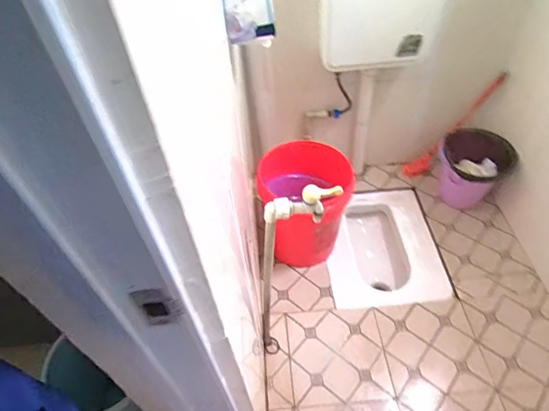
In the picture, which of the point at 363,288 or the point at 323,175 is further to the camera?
the point at 363,288

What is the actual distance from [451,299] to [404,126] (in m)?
0.668

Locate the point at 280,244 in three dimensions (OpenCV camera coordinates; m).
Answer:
(0.020, 0.122, 1.281)

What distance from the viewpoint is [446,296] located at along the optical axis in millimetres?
1366

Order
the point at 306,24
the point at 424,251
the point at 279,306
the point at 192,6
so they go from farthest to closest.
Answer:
the point at 424,251 > the point at 279,306 > the point at 306,24 > the point at 192,6

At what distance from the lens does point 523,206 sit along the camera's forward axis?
4.918 feet

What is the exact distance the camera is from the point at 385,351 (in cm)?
126.3

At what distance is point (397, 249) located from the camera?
155.2 centimetres

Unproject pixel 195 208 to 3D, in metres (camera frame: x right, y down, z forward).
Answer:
(-0.137, 0.006, 0.701)

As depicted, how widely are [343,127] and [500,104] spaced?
1.928 feet

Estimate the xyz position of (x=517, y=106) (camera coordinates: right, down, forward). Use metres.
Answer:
(0.889, -0.362, 1.464)

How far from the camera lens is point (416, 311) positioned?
1344 millimetres

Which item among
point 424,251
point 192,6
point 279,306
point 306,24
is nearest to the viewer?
point 192,6

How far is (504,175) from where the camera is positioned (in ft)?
4.745

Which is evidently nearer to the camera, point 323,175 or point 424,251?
point 323,175

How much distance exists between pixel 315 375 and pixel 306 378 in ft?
0.085

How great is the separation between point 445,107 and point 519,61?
295 millimetres

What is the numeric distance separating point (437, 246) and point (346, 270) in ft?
1.163

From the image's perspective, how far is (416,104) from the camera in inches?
59.22

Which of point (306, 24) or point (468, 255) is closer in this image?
point (306, 24)

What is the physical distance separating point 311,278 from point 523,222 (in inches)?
32.21

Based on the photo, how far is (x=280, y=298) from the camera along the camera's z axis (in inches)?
54.26

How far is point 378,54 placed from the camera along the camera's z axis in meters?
1.216
